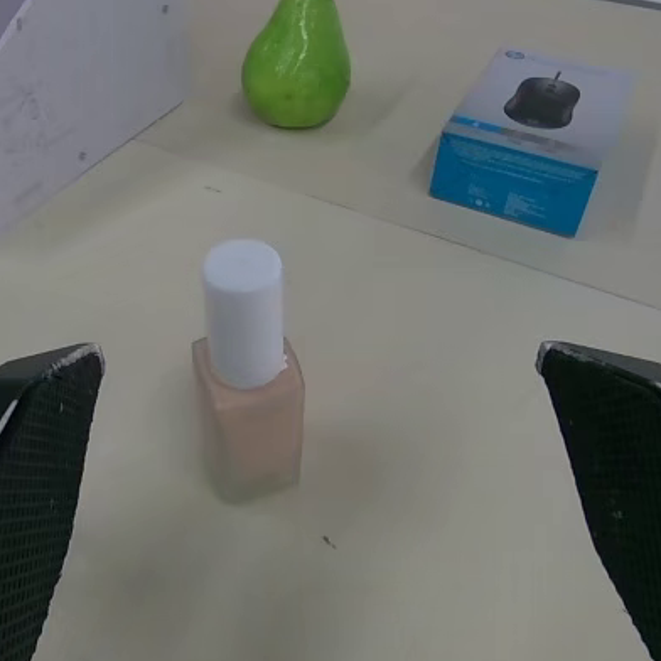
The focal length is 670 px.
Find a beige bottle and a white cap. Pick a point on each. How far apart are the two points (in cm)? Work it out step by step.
Beige bottle: at (248, 371), depth ≈ 20.7 cm
White cap: at (243, 270), depth ≈ 18.9 cm
Difference across the image ≈ 3.1 cm
Depth difference = 20.7 - 18.9 = 1.8 cm
Total distance = √(difference across the image² + depth difference²) = √(3.1² + 1.8²) = 3.6 cm
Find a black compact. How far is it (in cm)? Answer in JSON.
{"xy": [543, 102], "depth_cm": 36.8}
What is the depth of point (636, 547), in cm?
7.8
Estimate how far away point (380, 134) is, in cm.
43.3
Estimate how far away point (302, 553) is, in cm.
23.7
